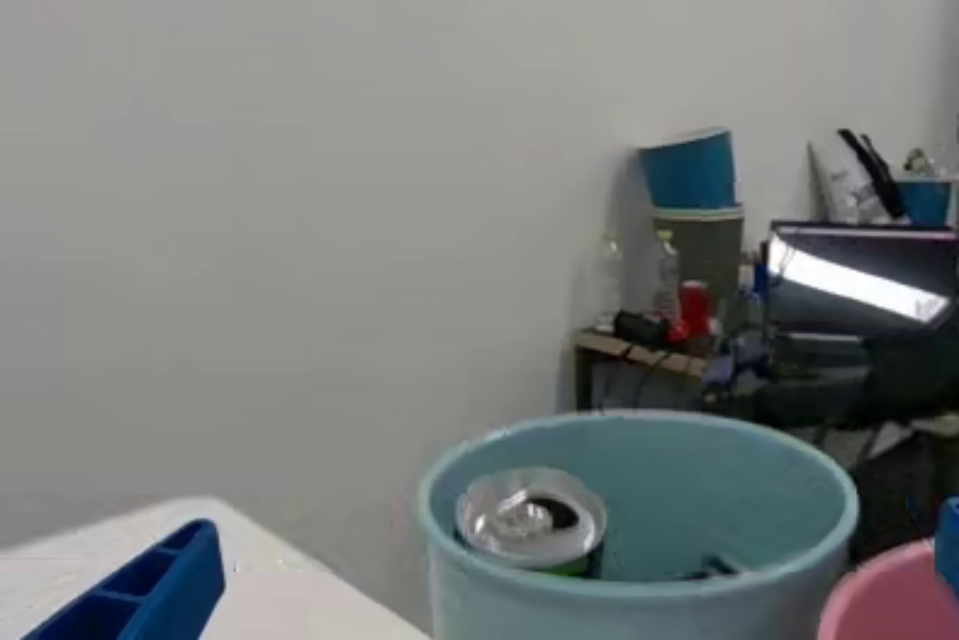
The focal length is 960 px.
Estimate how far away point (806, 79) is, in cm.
242.0
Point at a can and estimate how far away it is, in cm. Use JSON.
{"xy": [541, 517], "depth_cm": 33.5}
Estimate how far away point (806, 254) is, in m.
1.853
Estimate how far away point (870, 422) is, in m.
0.584
